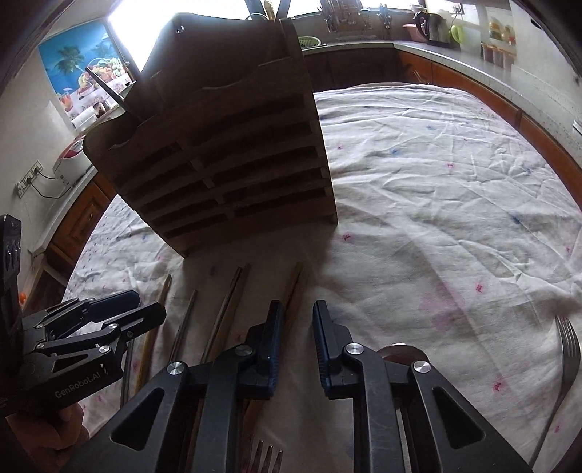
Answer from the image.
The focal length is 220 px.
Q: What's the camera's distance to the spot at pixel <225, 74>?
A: 8.2 cm
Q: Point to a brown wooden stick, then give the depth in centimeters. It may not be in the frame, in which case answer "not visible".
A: <293, 287>, 14.0 cm
